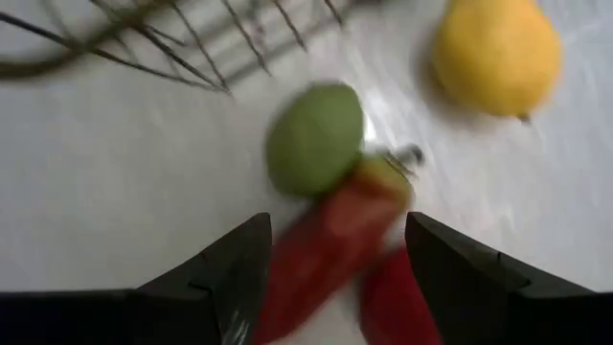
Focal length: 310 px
Suppose the yellow lemon stays put and the long red pepper @ 329,243 is blown toward it. Would the long red pepper @ 329,243 drift to the right in the photo? -> yes
Scanning this photo from top to bottom, which of the long red pepper @ 329,243 or the round green lime do you reach last? -> the long red pepper
To keep a tool well away from the long red pepper @ 329,243, on which side of the yellow lemon should it wait, left or right in the image? -> right
